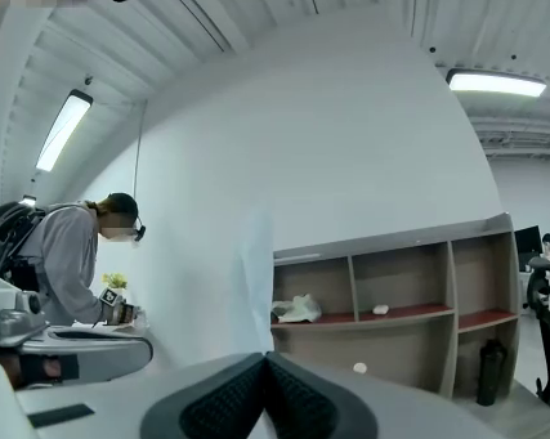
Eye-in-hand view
Input: Could you tell me how far apart the sheet at (254, 280) and pixel (204, 353) really are (mm)? Leave out the unit.
Output: 975
Input: I need to know: is the sheet at (254, 280) over 68 mm from the camera? Yes or no?
Output: yes
Input: Determine whether pixel (204, 353) is located at a distance greater than 500 mm from the camera. Yes or no?
Output: yes
Input: Distance of pixel (153, 240) from the lens (mm)? Leave out the unit.
Output: 1046
Input: What's the camera's distance to pixel (241, 112) (mm)? Leave out the unit.
Output: 968
